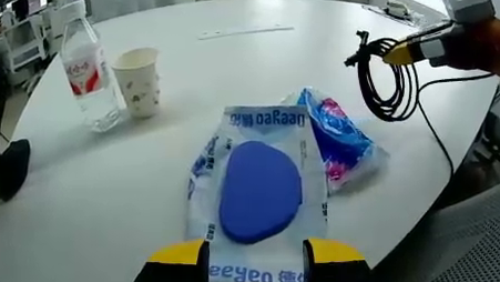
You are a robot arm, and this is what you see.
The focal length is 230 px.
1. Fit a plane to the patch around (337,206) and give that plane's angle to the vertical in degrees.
90
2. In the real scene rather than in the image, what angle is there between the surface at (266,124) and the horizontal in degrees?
35
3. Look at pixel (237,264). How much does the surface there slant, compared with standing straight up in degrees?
58
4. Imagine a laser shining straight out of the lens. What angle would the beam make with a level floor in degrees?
43
